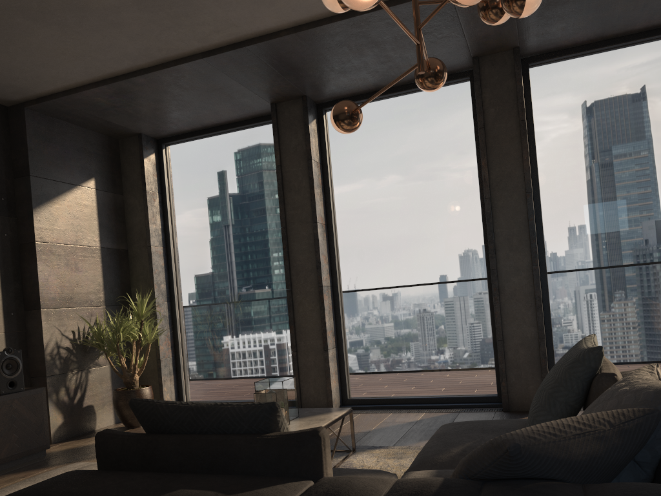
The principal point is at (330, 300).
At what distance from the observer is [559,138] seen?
4.87 metres

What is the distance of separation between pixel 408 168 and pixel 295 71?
53.2 inches

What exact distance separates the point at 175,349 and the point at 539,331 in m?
3.78

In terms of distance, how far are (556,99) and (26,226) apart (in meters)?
4.78

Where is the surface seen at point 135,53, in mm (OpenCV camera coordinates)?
(-1489, -1878, 4348)

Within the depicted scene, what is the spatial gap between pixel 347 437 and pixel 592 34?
3757 millimetres

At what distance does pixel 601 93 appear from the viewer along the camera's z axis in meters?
4.75

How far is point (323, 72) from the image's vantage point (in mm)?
4879

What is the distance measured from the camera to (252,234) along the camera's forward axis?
5.94m

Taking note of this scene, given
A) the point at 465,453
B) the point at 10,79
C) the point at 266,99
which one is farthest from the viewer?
the point at 266,99

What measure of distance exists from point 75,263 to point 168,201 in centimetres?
127

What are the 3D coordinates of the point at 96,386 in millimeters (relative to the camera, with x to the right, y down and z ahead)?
(-2300, 847, 5604)

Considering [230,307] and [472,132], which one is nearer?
[472,132]

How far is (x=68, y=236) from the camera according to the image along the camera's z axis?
5435 mm

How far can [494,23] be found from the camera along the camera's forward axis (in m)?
2.96

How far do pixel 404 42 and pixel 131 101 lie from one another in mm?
2495

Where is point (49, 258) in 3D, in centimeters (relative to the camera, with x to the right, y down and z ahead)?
(-256, -39, 520)

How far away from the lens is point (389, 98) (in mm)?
5391

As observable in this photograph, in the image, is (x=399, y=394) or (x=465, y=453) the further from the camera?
(x=399, y=394)

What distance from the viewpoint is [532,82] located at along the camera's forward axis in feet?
16.2

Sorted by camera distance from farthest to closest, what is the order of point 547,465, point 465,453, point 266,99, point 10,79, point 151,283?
point 151,283 → point 266,99 → point 10,79 → point 465,453 → point 547,465

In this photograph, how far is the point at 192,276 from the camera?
6.22 meters

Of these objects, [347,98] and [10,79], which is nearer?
[10,79]
